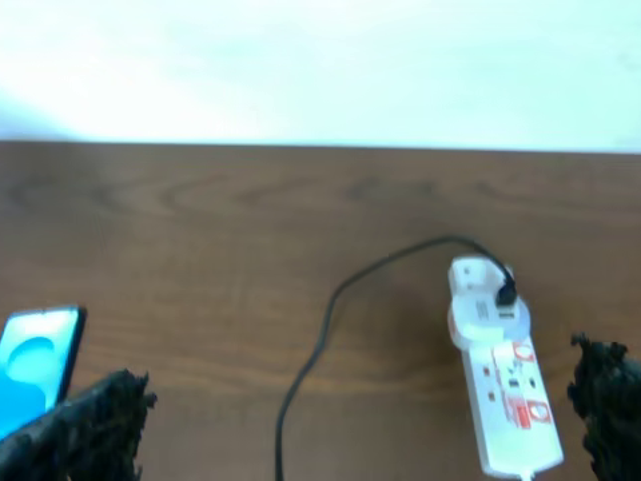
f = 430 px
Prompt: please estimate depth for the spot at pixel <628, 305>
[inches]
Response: Approximately 17.6 inches.

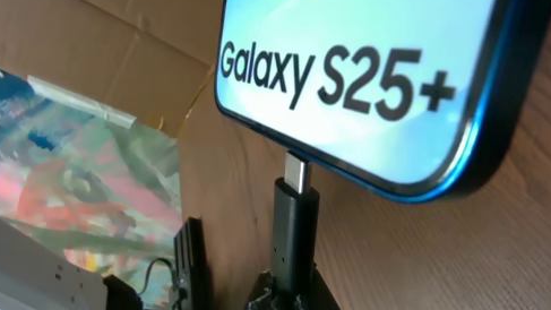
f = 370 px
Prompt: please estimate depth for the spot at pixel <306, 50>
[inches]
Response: Approximately 2.6 inches.

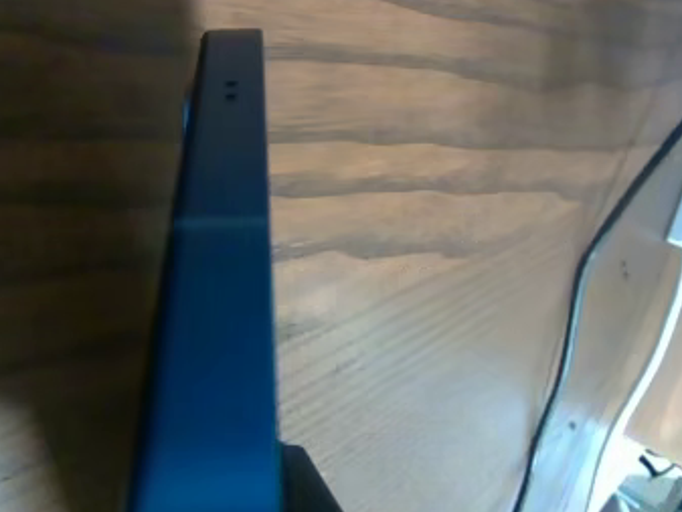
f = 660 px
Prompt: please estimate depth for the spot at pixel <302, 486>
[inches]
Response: Approximately 3.1 inches.

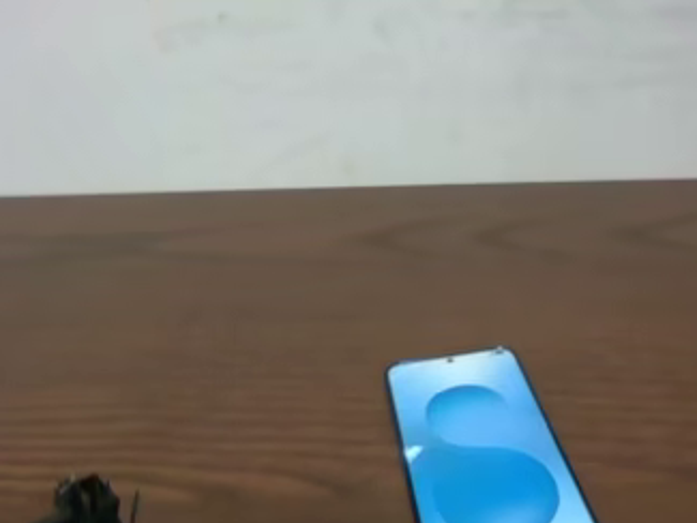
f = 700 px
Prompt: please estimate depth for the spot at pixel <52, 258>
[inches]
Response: Approximately 21.8 inches.

